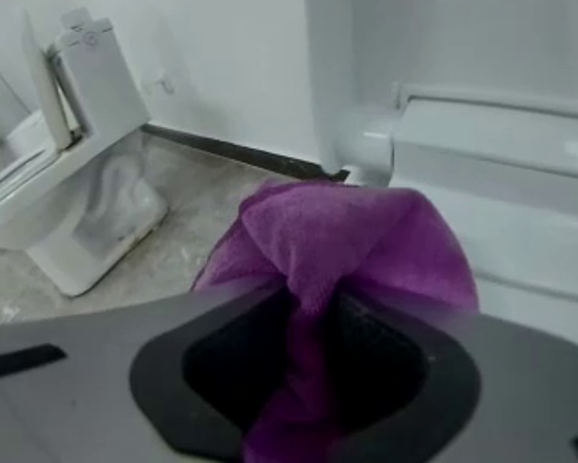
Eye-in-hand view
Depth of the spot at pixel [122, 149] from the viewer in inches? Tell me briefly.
It's 33.0 inches away.
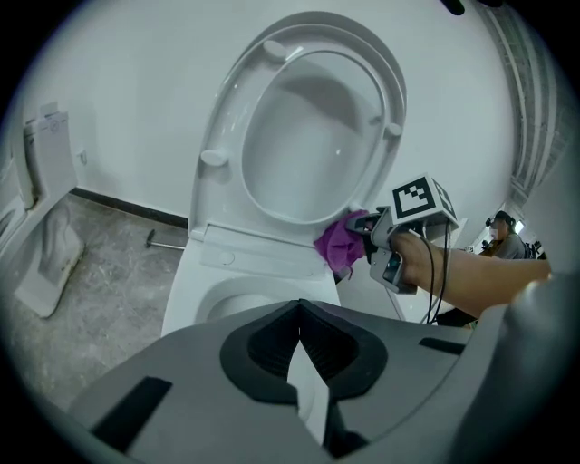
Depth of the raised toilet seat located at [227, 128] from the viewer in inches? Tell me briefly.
It's 7.2 inches away.
